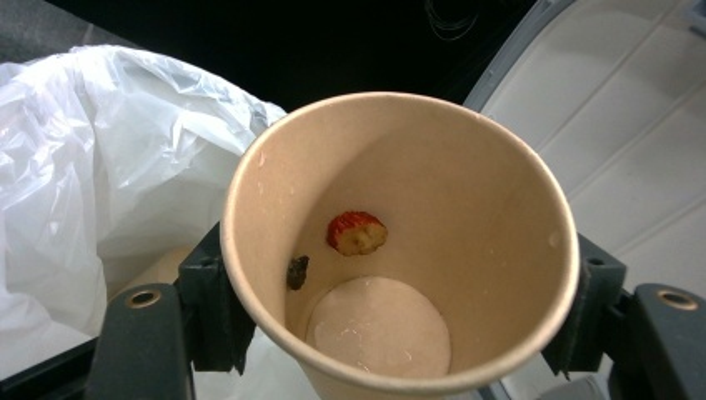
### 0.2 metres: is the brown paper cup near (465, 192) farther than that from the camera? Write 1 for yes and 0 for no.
0

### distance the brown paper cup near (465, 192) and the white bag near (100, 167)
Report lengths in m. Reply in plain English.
About 0.157 metres.

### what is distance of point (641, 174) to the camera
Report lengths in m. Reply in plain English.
The camera is 0.136 metres from point (641, 174).

